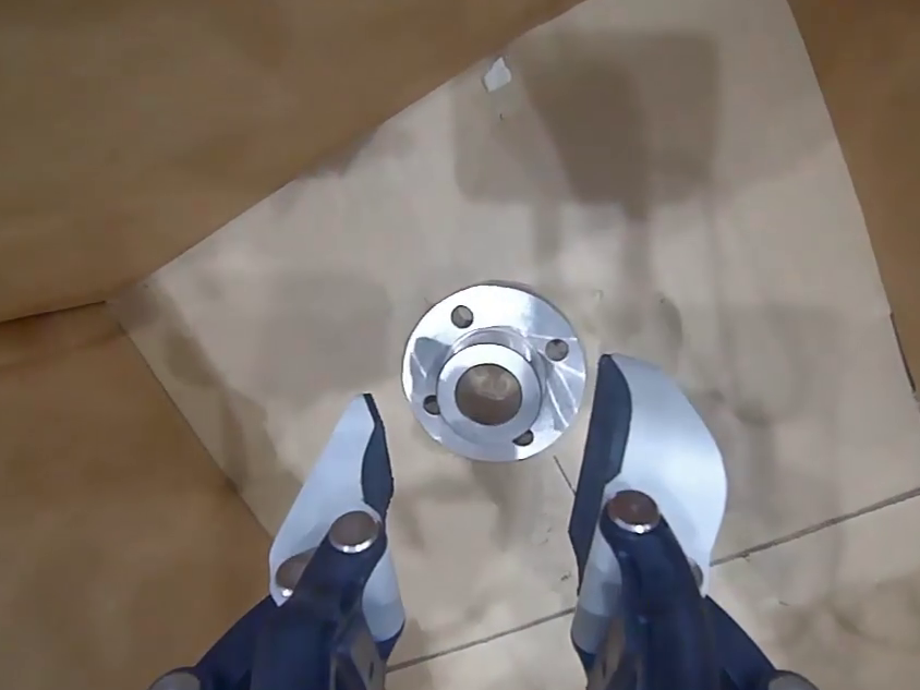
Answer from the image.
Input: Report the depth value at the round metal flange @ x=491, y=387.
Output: 160 millimeters
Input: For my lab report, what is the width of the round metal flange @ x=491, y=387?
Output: 57 millimeters
